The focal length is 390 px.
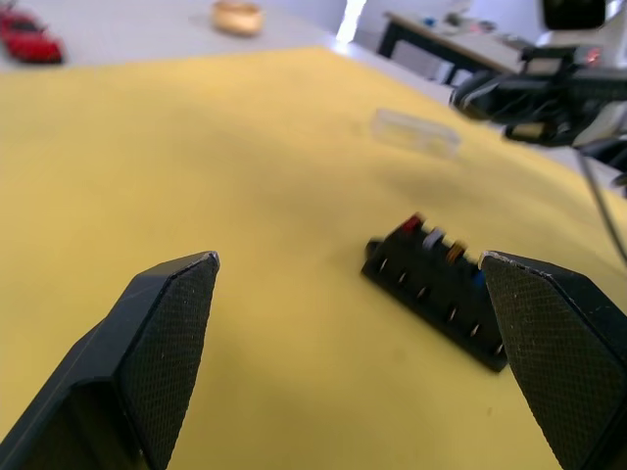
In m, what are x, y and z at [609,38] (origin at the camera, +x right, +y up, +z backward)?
(0.191, 0.121, -0.242)

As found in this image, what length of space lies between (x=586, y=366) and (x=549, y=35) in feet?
0.887

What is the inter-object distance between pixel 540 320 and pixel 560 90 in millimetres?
213

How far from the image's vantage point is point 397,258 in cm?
22.6

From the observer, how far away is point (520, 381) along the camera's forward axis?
0.276 feet

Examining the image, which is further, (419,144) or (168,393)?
(419,144)

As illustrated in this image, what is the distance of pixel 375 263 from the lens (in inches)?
9.11

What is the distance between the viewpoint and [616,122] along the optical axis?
255 mm

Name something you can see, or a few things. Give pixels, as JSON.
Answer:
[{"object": "clear cover", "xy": [417, 132]}]

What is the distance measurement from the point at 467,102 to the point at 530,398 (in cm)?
18.7

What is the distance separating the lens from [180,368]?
76mm

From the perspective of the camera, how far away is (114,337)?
6.1 cm

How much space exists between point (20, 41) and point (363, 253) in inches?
14.10

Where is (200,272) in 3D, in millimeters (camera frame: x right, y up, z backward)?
(-25, -10, -89)

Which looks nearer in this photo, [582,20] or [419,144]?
[582,20]

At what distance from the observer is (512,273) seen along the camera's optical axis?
0.285ft

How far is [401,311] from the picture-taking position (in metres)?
0.228

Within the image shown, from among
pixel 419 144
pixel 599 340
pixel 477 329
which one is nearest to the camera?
pixel 599 340
